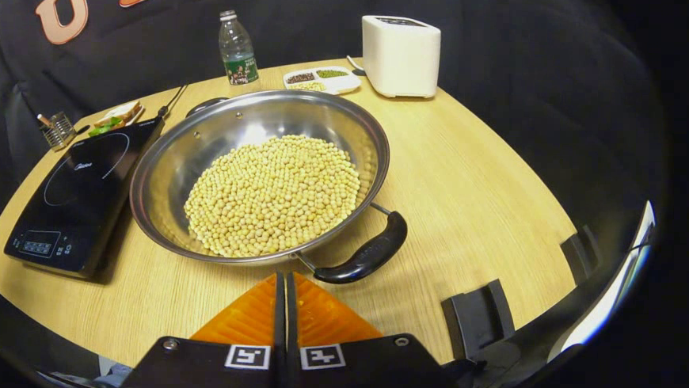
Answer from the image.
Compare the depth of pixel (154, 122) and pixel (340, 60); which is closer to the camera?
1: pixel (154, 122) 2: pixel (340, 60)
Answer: 1
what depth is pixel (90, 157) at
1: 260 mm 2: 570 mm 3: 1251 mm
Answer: 1
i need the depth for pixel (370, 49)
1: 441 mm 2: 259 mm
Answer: 1
